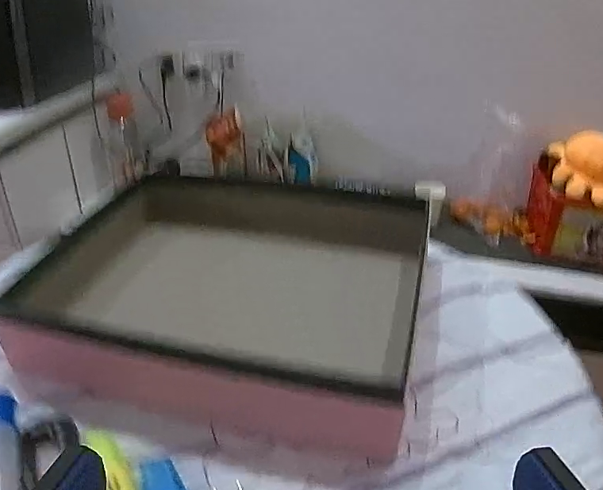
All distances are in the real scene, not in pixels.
dist the spot at pixel (155, 138) to the spot at pixel (142, 30): 31.6cm
lens-to-spot at pixel (572, 149) distance: 97.7cm
closer: the spot at pixel (384, 217) or the spot at pixel (142, 30): the spot at pixel (384, 217)
the spot at pixel (329, 79) z-depth: 117.2cm
excess range of the spot at pixel (155, 138) relative to the spot at pixel (261, 429): 107.4cm
the spot at pixel (326, 21) camera distance: 110.5cm
dist the spot at pixel (329, 79) to the spot at pixel (572, 149): 60.1cm
